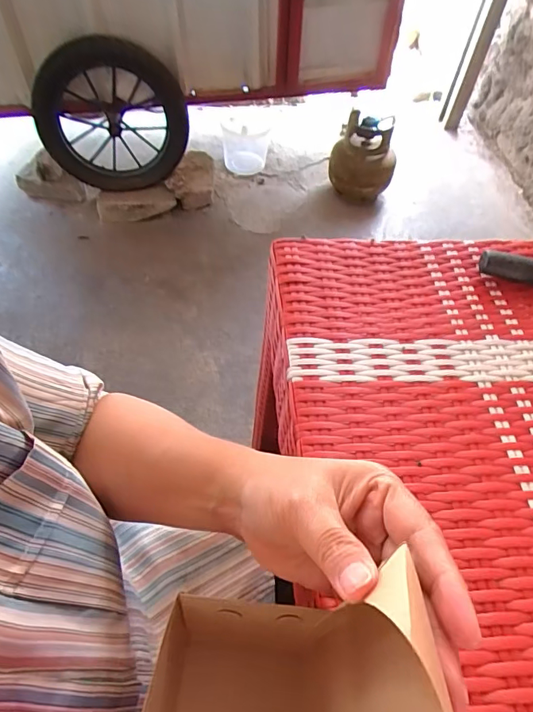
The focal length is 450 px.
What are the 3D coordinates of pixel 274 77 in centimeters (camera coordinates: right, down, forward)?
(2.4, -87.2, 141.3)

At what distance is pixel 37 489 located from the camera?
26.2 centimetres

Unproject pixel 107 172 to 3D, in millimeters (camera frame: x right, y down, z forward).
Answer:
(-539, -618, 1524)

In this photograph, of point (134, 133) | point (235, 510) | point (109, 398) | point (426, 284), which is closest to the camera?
point (235, 510)

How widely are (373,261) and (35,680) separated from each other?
434 mm

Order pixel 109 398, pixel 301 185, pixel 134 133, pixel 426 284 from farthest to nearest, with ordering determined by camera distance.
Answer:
pixel 301 185 → pixel 134 133 → pixel 426 284 → pixel 109 398

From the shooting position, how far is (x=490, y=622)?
0.939 ft

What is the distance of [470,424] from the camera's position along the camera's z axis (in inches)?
14.58

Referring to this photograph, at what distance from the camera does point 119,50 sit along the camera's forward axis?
1219mm

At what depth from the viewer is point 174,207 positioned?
159.4 cm

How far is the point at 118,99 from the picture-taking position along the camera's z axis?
1.392m

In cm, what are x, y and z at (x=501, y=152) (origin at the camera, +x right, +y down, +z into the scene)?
(106.8, -92.4, 205.3)

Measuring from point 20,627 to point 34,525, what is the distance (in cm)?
5.0

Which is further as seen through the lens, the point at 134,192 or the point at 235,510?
the point at 134,192

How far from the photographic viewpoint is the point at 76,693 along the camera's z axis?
250mm

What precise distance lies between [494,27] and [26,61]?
6.715 feet

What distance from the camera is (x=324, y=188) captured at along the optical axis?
1.785 meters

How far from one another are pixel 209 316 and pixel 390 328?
102.2 cm

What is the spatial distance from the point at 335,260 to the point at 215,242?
1.200m

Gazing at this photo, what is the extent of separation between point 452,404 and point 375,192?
1.553 meters

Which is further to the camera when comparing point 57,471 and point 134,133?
point 134,133

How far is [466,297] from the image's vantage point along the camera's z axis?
0.463 m

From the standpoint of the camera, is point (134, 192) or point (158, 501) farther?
point (134, 192)
